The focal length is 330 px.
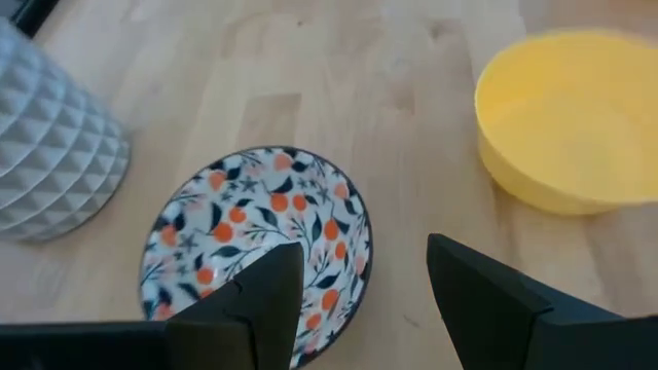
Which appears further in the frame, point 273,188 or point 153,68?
point 153,68

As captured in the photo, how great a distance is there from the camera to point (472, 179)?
22.3cm

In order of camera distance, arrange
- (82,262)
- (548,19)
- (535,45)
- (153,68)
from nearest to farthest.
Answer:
(535,45), (82,262), (548,19), (153,68)

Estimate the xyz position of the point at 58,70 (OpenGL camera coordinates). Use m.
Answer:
(-0.193, 0.083, -0.232)

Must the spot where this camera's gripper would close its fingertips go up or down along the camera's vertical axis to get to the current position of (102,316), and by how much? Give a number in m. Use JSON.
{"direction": "down", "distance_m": 0.066}

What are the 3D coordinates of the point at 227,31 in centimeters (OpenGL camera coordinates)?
(-10.8, 16.3, -34.2)

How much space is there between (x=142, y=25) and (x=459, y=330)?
0.440 m

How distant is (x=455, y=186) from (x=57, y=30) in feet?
1.597

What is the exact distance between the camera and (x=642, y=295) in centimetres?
17.6

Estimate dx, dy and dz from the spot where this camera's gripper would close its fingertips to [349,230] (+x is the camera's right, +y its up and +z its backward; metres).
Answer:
(-0.001, -0.003, -0.067)

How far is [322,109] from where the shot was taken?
0.273 metres

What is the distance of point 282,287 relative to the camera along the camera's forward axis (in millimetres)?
78

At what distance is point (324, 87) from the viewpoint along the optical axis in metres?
0.284

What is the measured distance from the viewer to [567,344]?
51 millimetres

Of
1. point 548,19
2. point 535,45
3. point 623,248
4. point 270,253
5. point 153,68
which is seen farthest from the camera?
point 153,68

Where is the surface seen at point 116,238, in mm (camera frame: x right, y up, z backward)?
(-160, -38, -246)

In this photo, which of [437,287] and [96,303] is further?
[96,303]

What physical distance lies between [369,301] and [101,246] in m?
0.201

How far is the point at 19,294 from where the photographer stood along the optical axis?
237 mm

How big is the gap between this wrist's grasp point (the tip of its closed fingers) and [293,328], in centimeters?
3.4

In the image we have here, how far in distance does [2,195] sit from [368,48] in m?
0.285

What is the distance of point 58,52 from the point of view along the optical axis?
1.223 ft

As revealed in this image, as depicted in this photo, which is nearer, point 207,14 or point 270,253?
point 270,253

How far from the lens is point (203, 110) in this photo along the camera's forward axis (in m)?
0.294

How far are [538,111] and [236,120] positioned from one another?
0.762 ft

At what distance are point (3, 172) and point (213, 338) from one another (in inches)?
9.24

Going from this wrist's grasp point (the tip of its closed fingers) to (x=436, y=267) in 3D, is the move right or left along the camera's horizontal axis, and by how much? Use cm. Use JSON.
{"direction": "right", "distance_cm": 2.1}
